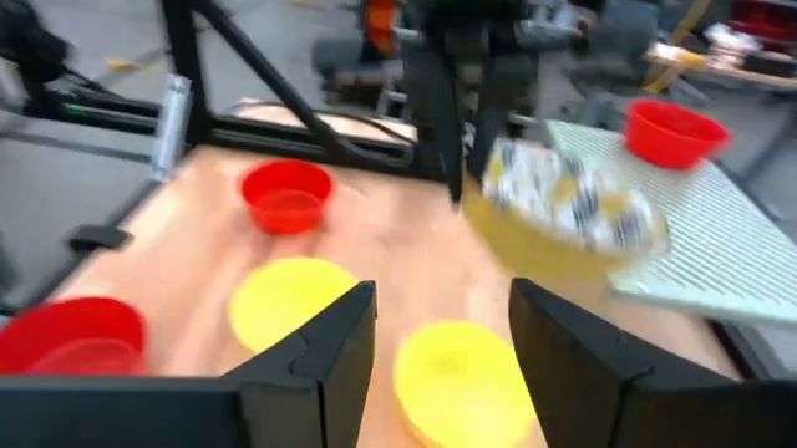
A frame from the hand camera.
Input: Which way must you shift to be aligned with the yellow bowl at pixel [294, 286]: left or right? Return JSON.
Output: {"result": "left"}
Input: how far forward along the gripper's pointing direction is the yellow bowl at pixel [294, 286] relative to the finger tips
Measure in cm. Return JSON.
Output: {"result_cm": 27.6}
